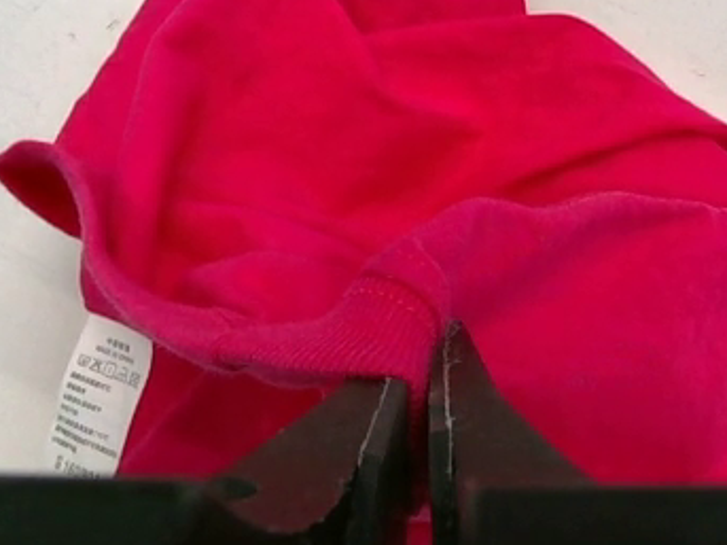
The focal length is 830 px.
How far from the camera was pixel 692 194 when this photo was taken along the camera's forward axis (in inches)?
11.67

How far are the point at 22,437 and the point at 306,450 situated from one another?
28.6cm

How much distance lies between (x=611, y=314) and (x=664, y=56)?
0.201m

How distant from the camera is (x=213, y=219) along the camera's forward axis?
0.915ft

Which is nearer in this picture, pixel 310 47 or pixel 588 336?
pixel 588 336

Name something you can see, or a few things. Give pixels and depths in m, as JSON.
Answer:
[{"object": "t-shirt", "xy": [420, 130], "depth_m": 0.314}]

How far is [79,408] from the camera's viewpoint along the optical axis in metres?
0.320

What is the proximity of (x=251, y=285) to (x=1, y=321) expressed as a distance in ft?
0.520

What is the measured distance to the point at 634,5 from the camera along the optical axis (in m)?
0.358

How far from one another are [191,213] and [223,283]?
0.041 meters

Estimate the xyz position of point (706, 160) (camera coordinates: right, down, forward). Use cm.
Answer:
(12.9, -4.2, 30.0)

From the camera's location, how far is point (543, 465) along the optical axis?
0.084 m

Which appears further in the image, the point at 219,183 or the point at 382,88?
the point at 382,88

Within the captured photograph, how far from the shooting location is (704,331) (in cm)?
20.4

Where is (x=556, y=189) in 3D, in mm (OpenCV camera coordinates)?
(73, -31, 308)

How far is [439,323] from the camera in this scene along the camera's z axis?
0.465ft

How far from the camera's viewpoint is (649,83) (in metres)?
0.312

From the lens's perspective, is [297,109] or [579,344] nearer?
[579,344]
